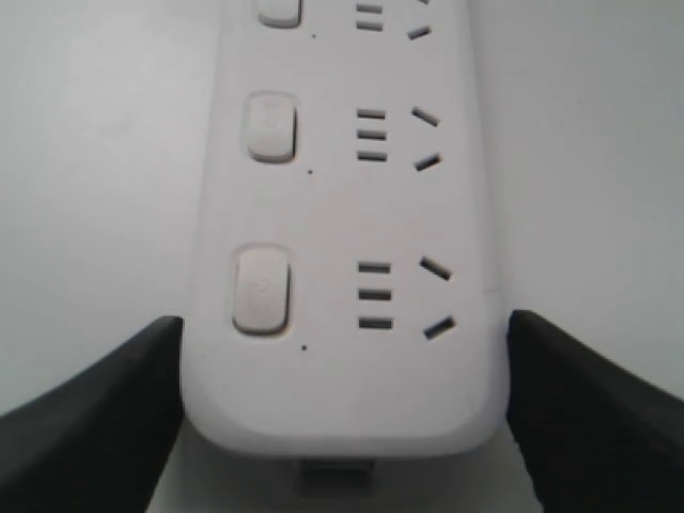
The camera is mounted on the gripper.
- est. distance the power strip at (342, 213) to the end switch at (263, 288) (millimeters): 25
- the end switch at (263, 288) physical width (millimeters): 11
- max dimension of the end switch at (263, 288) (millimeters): 18
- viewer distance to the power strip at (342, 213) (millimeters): 119
